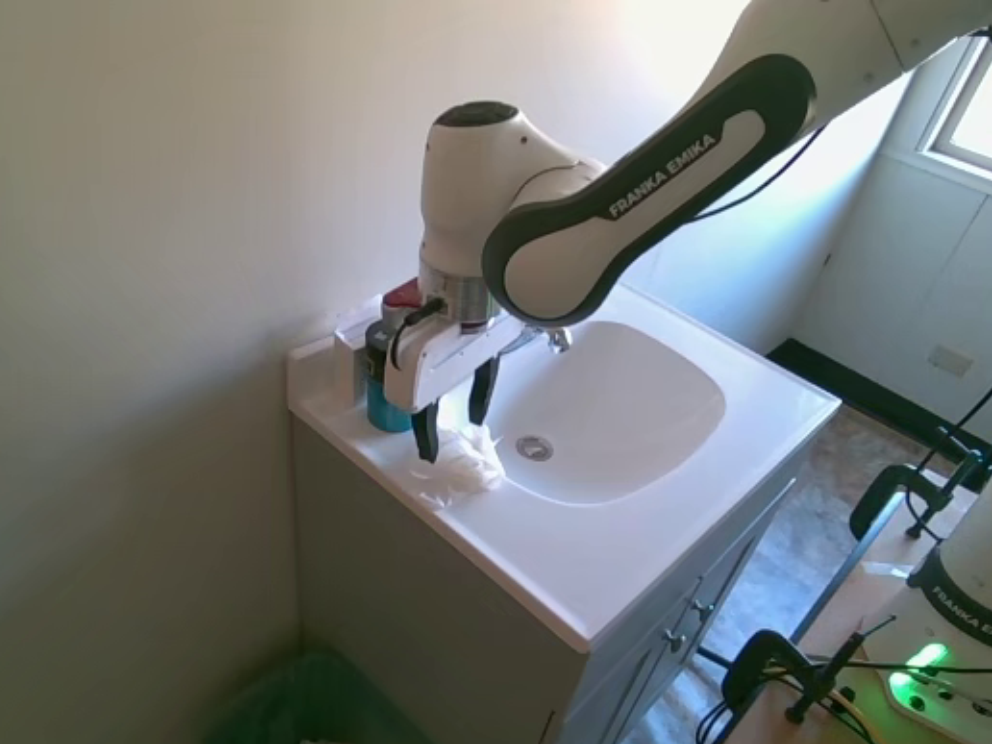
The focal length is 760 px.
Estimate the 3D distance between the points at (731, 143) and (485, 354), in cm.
34.0
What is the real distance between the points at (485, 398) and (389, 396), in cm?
16.0
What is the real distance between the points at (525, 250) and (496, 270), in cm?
2.9
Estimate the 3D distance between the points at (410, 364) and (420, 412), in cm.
9.0
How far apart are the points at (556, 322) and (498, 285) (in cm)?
5.3
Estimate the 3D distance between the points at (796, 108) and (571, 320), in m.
0.203
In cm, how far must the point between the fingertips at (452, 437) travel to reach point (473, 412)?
4.2
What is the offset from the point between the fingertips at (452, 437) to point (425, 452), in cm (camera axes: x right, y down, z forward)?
-2.8, 1.8, -3.7
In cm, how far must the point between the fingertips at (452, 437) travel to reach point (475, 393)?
5.6
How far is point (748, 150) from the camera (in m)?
0.503
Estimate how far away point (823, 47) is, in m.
0.483
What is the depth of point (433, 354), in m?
0.699
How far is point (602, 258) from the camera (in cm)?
55.1
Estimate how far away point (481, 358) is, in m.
0.779
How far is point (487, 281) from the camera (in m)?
0.596
